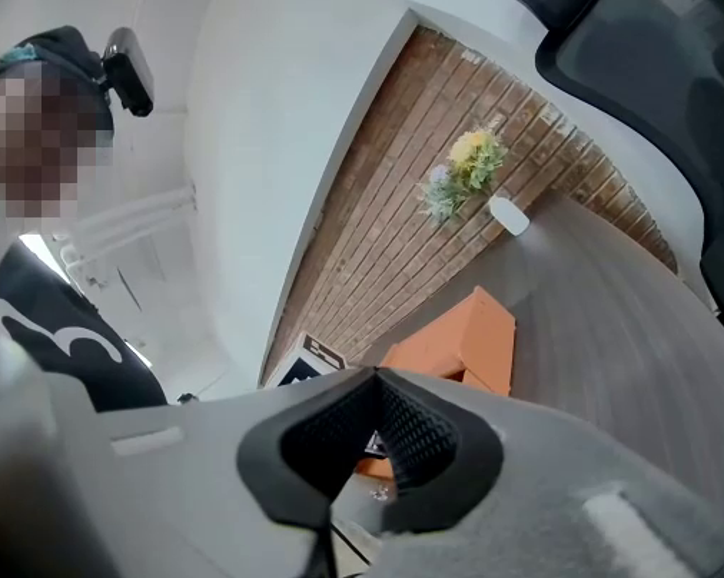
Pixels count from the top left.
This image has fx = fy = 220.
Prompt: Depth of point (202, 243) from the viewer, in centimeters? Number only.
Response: 200.5

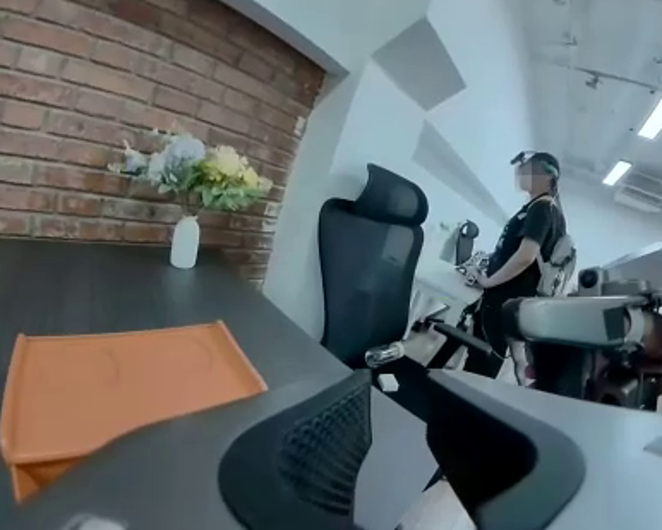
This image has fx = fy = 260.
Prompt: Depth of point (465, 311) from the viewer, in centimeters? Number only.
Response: 105.9

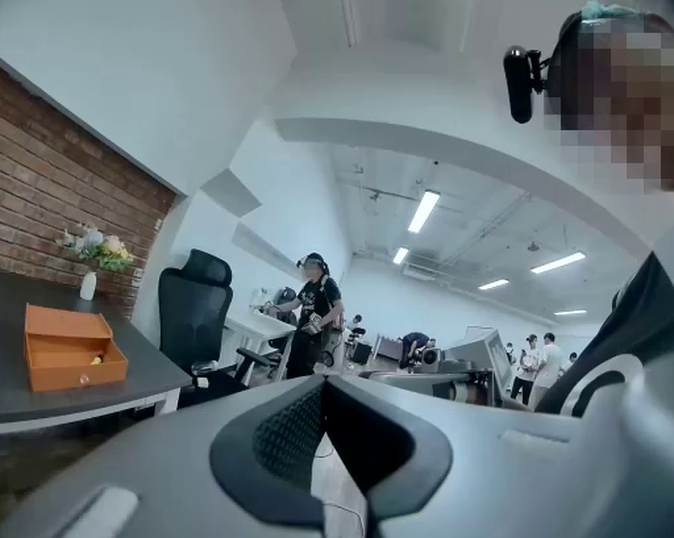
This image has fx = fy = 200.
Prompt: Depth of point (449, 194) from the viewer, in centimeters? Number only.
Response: 284.2

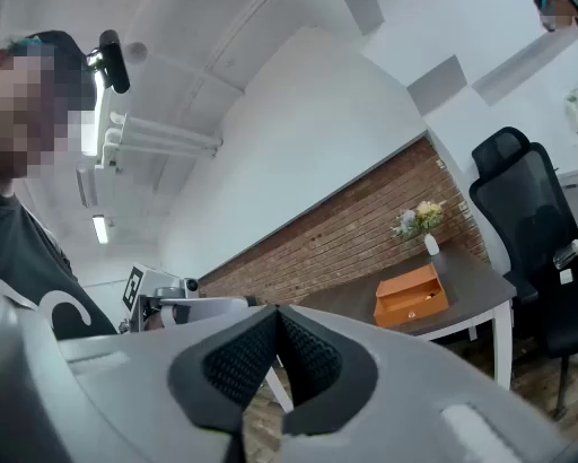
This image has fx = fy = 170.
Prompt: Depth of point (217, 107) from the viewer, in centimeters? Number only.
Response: 170.5

